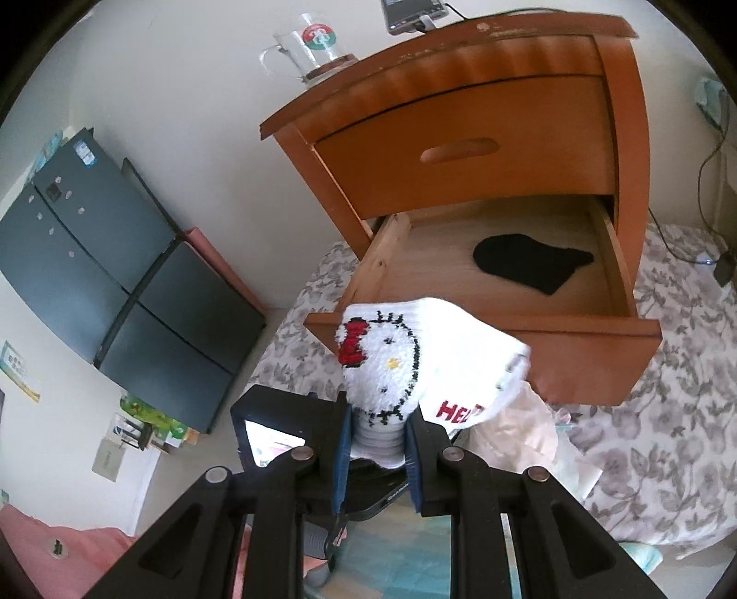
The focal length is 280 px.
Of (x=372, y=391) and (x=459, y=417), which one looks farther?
(x=459, y=417)

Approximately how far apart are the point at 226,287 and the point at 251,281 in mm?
181

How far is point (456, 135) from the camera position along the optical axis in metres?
0.264

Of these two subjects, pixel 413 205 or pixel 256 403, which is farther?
pixel 413 205

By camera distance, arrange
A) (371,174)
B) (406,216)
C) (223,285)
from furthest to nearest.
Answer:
(223,285)
(406,216)
(371,174)

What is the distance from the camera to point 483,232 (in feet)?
1.433

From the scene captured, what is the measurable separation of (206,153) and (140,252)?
2.126 ft

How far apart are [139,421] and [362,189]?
218.0 centimetres

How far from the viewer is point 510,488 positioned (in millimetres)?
63

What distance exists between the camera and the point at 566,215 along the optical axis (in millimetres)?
369

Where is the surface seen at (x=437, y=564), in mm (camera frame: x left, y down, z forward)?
(-60, 226, 191)

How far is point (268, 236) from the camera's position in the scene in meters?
1.223

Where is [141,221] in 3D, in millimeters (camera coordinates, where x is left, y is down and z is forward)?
(1231, -546, 1048)

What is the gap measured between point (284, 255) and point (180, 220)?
2.653 ft

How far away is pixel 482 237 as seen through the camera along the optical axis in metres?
0.430

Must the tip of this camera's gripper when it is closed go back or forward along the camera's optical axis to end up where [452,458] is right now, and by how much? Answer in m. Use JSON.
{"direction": "back", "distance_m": 0.057}

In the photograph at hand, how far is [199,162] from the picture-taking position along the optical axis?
92.0 centimetres

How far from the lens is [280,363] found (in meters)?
0.765

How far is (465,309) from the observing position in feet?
1.197

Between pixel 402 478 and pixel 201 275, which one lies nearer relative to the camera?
pixel 402 478

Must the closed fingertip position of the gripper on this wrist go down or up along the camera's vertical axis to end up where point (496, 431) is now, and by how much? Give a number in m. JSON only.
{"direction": "down", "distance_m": 0.062}

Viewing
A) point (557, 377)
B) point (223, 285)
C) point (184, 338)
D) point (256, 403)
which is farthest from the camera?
point (223, 285)

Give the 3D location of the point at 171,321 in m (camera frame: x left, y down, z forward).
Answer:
(1.081, -0.015, 1.235)

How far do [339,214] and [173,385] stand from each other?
141.0 cm

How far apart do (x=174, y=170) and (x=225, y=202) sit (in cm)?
37.0

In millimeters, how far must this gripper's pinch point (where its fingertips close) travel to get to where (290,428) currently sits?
69

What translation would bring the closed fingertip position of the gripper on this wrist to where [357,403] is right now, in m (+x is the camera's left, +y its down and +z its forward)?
(0.007, -0.006, -0.025)
